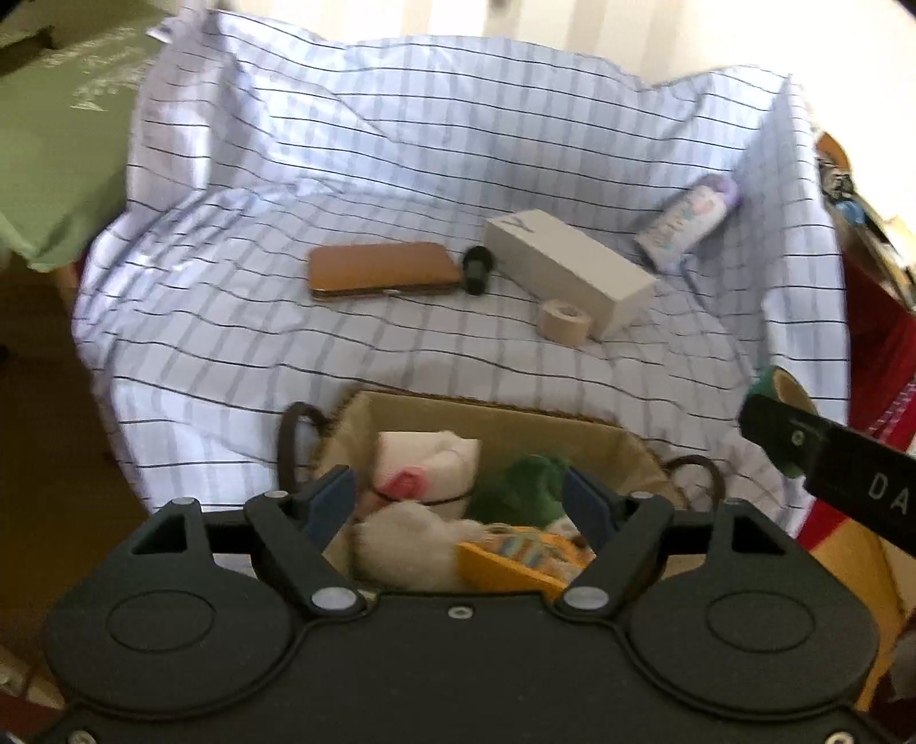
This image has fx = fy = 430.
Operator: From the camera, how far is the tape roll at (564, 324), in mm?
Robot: ~372 millimetres
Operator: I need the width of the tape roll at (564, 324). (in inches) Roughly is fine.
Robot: ~2 inches
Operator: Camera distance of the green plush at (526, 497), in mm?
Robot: ~281 millimetres
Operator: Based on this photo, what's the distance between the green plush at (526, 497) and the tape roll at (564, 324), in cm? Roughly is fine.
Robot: ~16 centimetres
